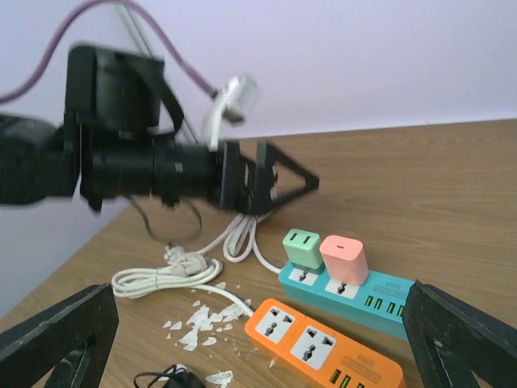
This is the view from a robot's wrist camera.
Is the teal power strip near (374, 305) inside a full-height crop that spans from the image's right edge to the gripper?
Answer: yes
Which vertical rule-of-thirds line is the teal power strip near (374, 305) farther from: left or right?
Answer: left
